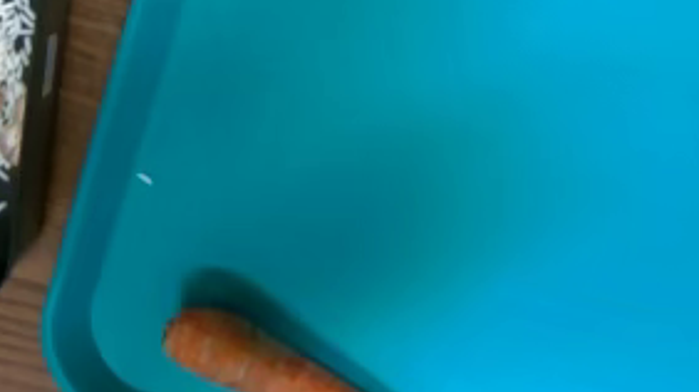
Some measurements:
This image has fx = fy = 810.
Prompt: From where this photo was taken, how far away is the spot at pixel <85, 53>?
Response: 33.9 cm

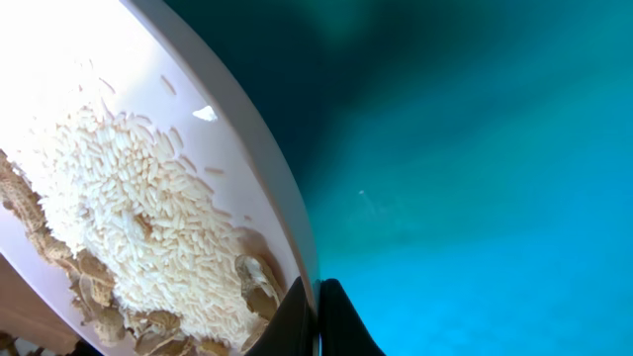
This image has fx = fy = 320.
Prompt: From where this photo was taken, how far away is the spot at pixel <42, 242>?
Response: 14.8 cm

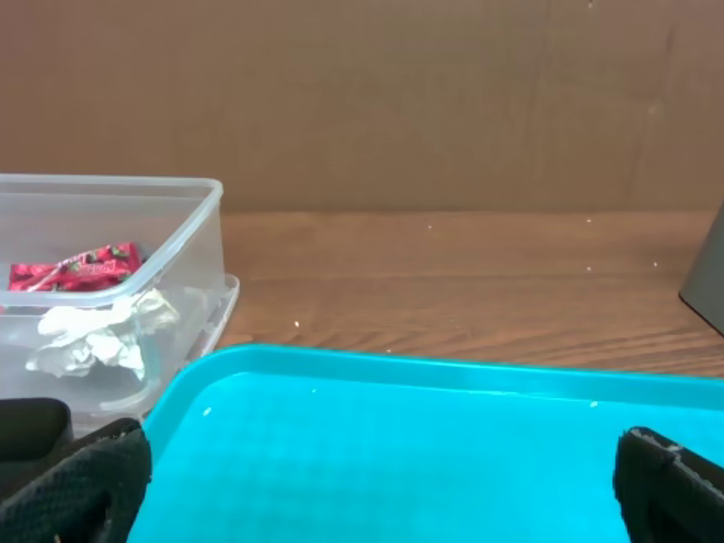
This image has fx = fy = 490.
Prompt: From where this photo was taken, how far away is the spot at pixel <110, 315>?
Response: 30.7 cm

